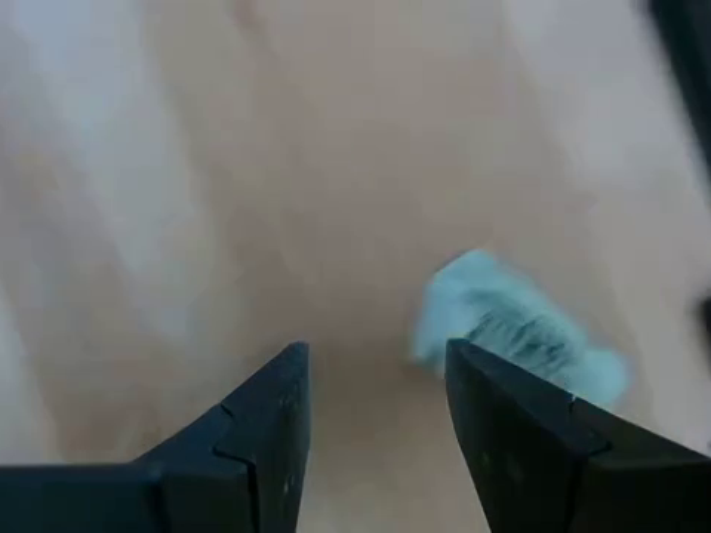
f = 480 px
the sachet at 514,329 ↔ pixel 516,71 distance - 3 inches
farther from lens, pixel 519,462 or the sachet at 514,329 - the sachet at 514,329
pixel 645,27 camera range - 6 inches
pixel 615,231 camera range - 5 inches
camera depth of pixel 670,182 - 6 inches
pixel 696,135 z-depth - 6 inches
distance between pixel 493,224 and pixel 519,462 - 3 inches
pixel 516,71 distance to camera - 5 inches
